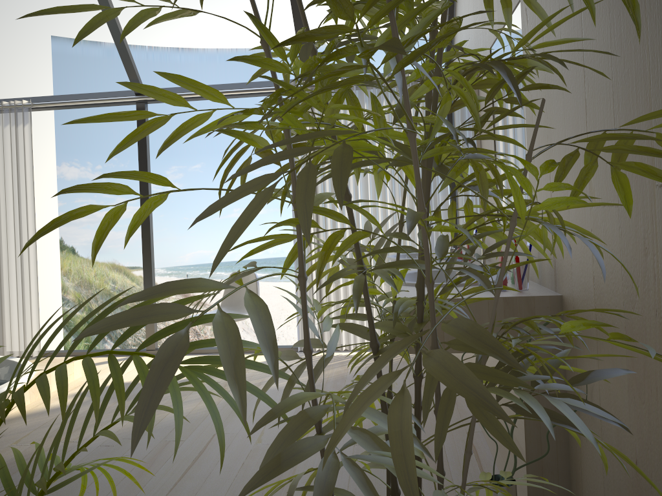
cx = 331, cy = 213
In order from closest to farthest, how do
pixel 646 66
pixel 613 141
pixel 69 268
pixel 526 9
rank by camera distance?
pixel 646 66
pixel 613 141
pixel 526 9
pixel 69 268

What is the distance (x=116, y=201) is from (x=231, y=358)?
47.2 feet

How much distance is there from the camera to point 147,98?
450 cm

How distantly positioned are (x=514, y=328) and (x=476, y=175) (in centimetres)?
20

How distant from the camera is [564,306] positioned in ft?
5.83

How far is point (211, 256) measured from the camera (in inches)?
578

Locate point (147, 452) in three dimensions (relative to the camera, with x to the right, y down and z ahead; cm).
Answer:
(-85, 111, 265)

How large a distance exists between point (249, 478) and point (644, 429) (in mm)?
1609

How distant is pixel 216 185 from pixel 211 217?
83 cm

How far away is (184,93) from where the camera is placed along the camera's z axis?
4.47m

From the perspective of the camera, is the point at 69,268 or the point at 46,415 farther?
the point at 69,268

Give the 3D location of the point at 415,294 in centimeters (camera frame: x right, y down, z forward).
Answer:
(29, 28, 195)

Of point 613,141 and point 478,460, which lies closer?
point 613,141

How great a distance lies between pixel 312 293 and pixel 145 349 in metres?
1.50

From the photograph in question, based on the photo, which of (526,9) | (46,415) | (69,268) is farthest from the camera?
(69,268)

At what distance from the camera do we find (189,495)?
221cm

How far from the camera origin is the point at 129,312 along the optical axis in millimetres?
507

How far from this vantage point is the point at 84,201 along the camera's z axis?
1354 cm

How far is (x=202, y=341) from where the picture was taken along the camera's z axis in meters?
0.77

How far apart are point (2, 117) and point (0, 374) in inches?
79.8

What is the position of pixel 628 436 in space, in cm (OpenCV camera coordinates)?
(69, 52, 133)

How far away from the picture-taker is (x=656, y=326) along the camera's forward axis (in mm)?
1164

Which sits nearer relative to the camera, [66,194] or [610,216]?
[610,216]
